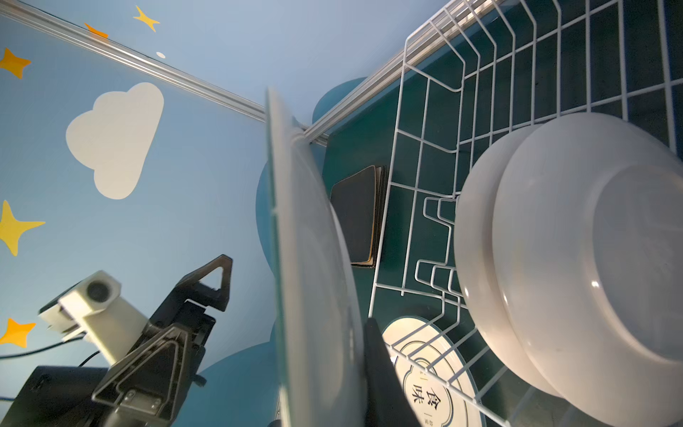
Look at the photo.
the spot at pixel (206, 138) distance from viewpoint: 29.7 inches.
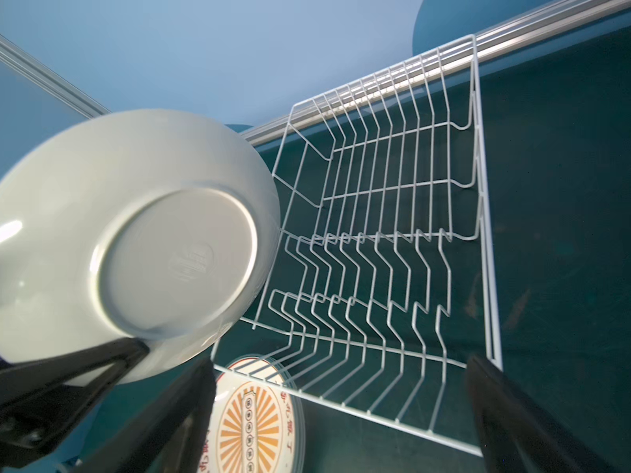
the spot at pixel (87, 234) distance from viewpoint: 7.1 inches.
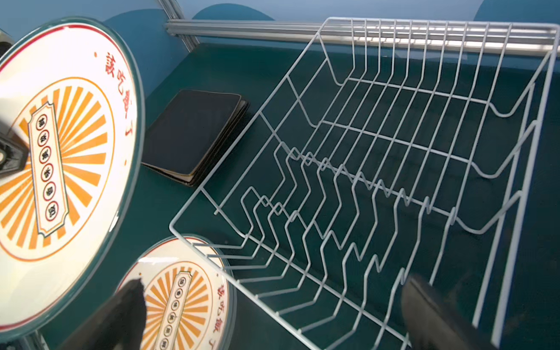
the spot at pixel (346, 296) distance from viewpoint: 15.1 inches.
